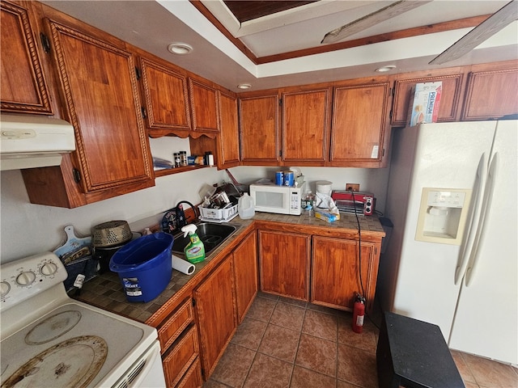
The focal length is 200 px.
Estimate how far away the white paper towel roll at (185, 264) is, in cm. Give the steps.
Opposite edges: (171, 259), (195, 270)
Real size ≈ 15.6 cm
Apparent size = sqrt((195 - 171)^2 + (270 - 259)^2) = 26 px
Distance = focal length * real size / apparent size = 200 * 15.6 / 26 = 120.0 cm
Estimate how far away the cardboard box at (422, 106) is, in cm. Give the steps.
Opposite edges: (441, 81), (409, 126)
Real size ≈ 41.0 cm
Apparent size = sqrt((441 - 409)^2 + (126 - 81)^2) = 55 px
Distance = focal length * real size / apparent size = 200 * 41.0 / 55 = 149.1 cm
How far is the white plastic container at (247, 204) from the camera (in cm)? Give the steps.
Opposite edges: (244, 192), (247, 219)
Real size ≈ 27.3 cm
Apparent size = sqrt((247 - 244)^2 + (219 - 192)^2) = 27 px
Distance = focal length * real size / apparent size = 200 * 27.3 / 27 = 202.2 cm
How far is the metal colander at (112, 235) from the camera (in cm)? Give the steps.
Opposite edges: (91, 238), (130, 229)
Real size ≈ 23.8 cm
Apparent size = sqrt((130 - 91)^2 + (238 - 229)^2) = 40 px
Distance = focal length * real size / apparent size = 200 * 23.8 / 40 = 119.0 cm
